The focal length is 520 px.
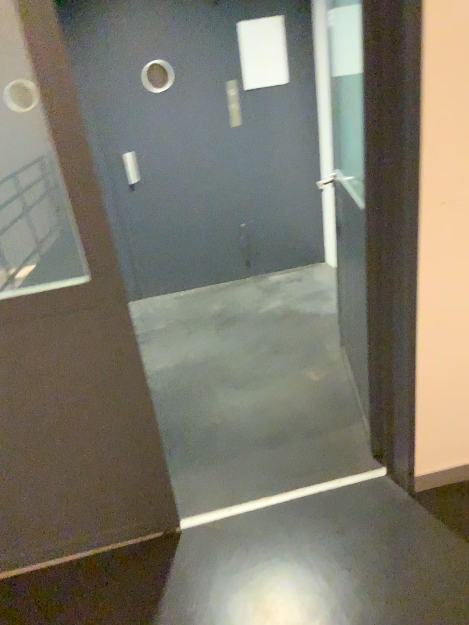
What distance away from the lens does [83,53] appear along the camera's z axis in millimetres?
3326

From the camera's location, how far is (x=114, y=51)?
3.37 metres

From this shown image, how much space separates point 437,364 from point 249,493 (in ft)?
2.93

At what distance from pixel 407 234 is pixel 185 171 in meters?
2.50

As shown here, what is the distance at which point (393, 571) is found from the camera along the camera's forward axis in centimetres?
168

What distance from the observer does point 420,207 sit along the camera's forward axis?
1.49 metres

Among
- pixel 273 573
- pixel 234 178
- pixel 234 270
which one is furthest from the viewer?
pixel 234 270

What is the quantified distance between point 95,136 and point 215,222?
3.44 ft

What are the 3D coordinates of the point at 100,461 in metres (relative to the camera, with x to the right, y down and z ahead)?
(-0.46, 0.54, 1.80)

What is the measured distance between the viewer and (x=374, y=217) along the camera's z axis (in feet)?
5.86

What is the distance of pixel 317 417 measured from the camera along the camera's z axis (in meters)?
2.43

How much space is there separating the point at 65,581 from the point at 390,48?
2.01 m

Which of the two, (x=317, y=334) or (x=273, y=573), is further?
(x=317, y=334)

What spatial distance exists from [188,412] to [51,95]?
5.57 feet

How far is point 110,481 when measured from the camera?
184 centimetres

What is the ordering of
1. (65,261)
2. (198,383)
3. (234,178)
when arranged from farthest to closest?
1. (234,178)
2. (198,383)
3. (65,261)

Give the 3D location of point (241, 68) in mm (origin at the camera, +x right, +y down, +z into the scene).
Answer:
(58, -1629, 3549)

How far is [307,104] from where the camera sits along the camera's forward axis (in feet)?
12.3

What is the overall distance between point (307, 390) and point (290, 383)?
0.38 ft

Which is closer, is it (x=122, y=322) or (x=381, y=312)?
(x=122, y=322)

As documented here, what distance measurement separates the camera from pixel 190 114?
3.62 metres

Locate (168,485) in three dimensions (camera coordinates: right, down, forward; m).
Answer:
(-0.25, 0.69, 1.97)

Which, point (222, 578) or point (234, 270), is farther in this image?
point (234, 270)
